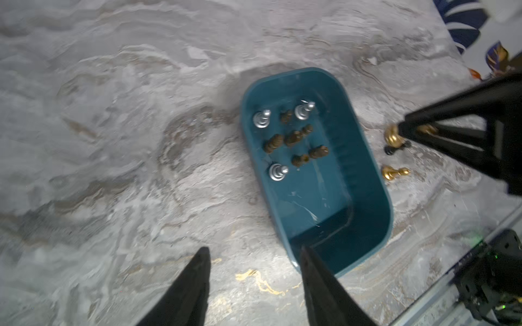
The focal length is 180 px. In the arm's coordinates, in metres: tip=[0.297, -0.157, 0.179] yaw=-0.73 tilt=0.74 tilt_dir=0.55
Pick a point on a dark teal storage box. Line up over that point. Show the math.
Dark teal storage box: at (329, 204)
Spot straight below the gripper: (226, 222)
Gap right in the image ≈ 0.161 m
Gap up in the image ≈ 0.022 m
Image right, in the arm's axes = (cos(yaw), sin(yaw)) = (cos(-0.73), sin(-0.73)) = (0.745, -0.667)
Image up, in the arm's axes = (-sin(yaw), cos(yaw)) = (0.667, 0.745)
Move = gap right × image right + gap up × image up = 0.161 × (0.745, -0.667) + 0.022 × (0.667, 0.745) = (0.135, -0.091) m
Target = tip + move = (0.297, -0.157) + (0.135, -0.091) = (0.432, -0.248) m
Length of the move = √(0.135² + (-0.091)²) = 0.163 m
Lined up before the move (within 0.02 m)? 0.163 ≥ 0.02, so no
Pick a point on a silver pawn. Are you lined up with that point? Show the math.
Silver pawn: at (261, 117)
Spot straight below the gripper: (226, 222)
Gap right in the image ≈ 0.042 m
Gap up in the image ≈ 0.137 m
Image right, in the arm's axes = (cos(yaw), sin(yaw)) = (cos(-0.73), sin(-0.73)) = (0.745, -0.667)
Image up, in the arm's axes = (-sin(yaw), cos(yaw)) = (0.667, 0.745)
Move = gap right × image right + gap up × image up = 0.042 × (0.745, -0.667) + 0.137 × (0.667, 0.745) = (0.123, 0.074) m
Target = tip + move = (0.297, -0.157) + (0.123, 0.074) = (0.420, -0.083) m
Length of the move = √(0.123² + 0.074²) = 0.144 m
Lined up (within 0.02 m)? 0.144 ≥ 0.02, so no
